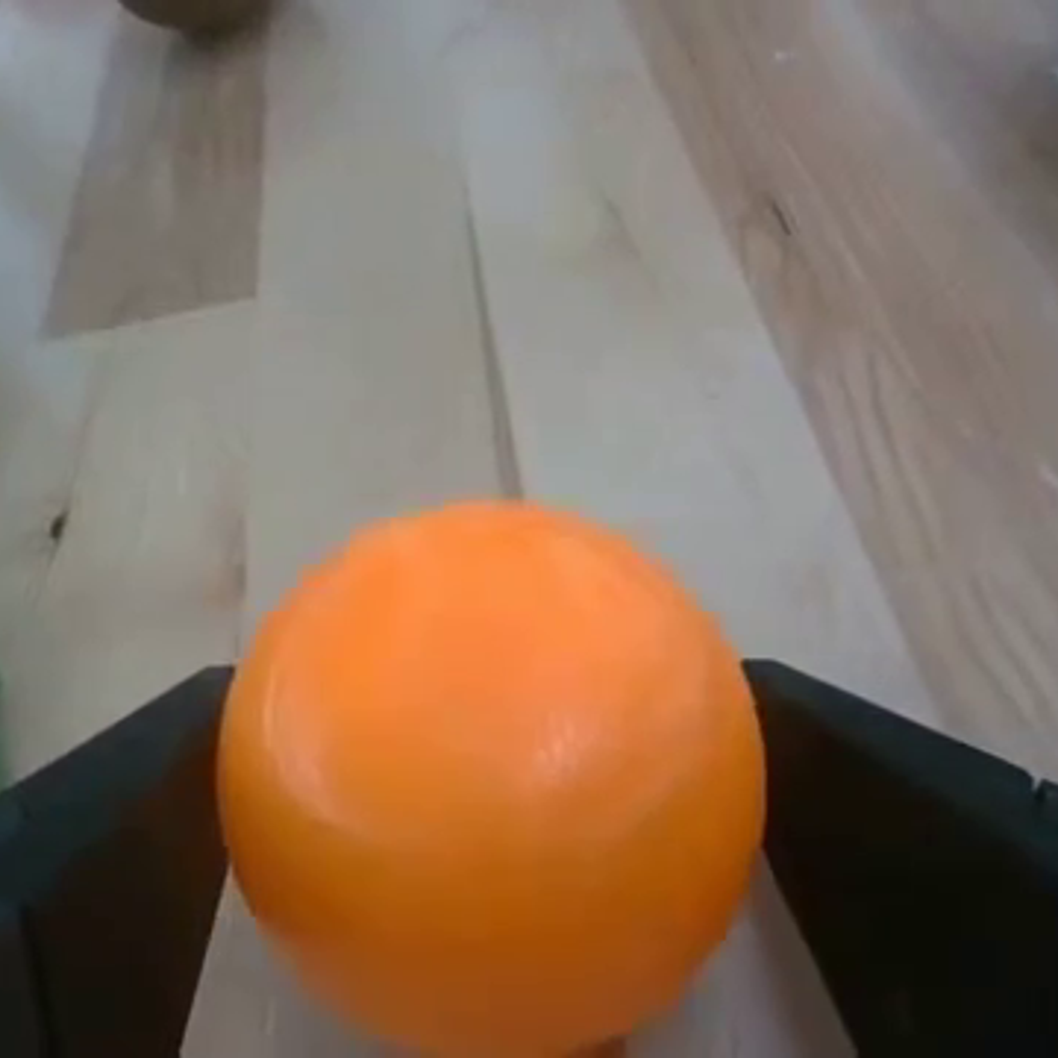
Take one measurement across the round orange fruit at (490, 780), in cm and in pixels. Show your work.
Actual size ≈ 4.7 cm
Edges: (218, 780), (762, 780)
Size in pixels = 762 - 218 = 544 px
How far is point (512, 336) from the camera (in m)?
0.17
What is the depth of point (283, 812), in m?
0.08
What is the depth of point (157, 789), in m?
0.08
